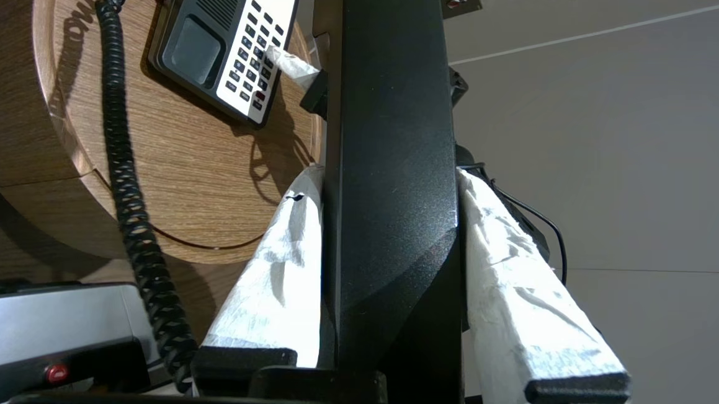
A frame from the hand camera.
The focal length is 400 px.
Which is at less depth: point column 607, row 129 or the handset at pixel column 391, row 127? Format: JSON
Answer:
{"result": "handset at pixel column 391, row 127"}
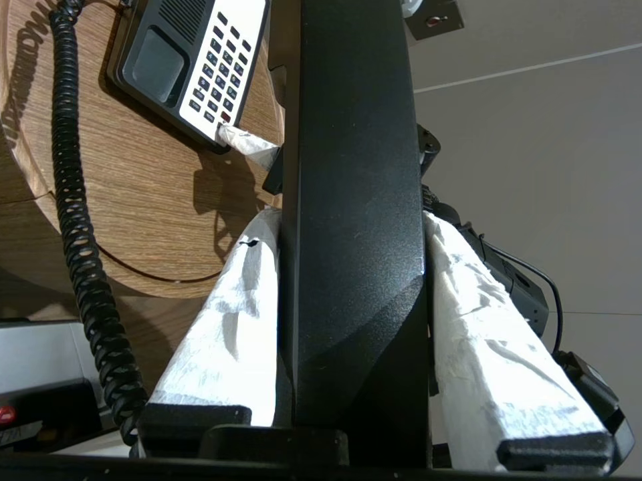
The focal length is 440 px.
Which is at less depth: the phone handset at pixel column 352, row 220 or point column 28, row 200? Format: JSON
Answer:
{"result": "phone handset at pixel column 352, row 220"}
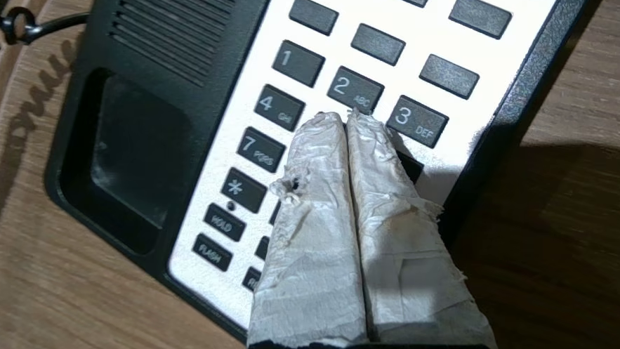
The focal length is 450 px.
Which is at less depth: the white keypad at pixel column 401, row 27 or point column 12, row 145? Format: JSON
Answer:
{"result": "white keypad at pixel column 401, row 27"}
